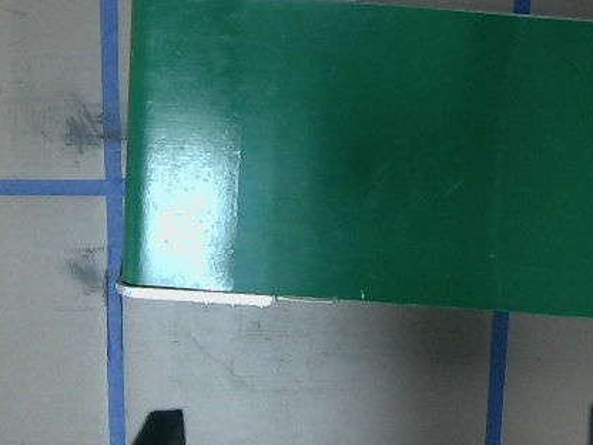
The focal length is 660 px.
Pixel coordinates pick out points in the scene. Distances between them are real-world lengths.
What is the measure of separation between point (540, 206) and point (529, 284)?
0.041m

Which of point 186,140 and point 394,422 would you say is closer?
point 186,140

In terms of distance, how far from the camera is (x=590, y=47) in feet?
1.036

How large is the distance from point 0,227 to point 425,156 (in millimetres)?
264

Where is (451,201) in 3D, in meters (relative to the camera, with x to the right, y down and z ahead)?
(0.079, -0.010, 0.331)

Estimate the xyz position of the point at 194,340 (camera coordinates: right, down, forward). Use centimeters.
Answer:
(-6.4, 7.4, 42.5)

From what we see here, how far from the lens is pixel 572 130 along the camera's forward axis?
0.324m

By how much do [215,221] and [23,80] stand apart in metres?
0.161

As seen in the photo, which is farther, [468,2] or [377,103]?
[468,2]

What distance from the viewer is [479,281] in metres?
0.335

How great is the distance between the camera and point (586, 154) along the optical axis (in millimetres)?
325

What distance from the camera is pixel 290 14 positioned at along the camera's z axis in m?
0.318

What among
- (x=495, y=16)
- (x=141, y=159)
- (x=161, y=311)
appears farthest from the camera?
(x=161, y=311)

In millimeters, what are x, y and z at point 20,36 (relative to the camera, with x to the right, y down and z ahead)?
(-163, -110, 394)

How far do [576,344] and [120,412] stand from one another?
11.59 inches

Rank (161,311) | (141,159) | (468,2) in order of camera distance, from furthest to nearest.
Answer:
(161,311), (468,2), (141,159)

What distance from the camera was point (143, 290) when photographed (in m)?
0.343

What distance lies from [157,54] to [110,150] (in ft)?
0.325

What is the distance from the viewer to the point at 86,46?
39.3 cm

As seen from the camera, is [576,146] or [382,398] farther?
[382,398]

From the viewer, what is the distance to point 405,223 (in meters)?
0.334

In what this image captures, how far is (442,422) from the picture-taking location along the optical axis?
0.429 meters

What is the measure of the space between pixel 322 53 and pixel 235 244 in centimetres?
10.6
